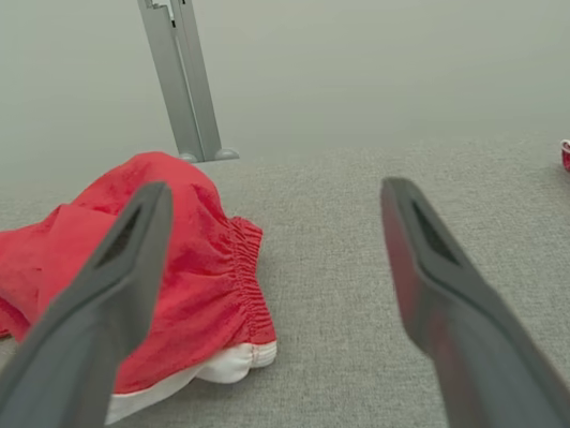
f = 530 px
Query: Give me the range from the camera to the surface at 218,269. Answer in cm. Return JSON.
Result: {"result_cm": 25.5}
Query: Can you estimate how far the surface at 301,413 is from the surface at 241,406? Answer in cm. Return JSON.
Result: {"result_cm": 2.8}
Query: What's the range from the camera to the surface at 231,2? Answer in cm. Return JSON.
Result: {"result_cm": 69.8}
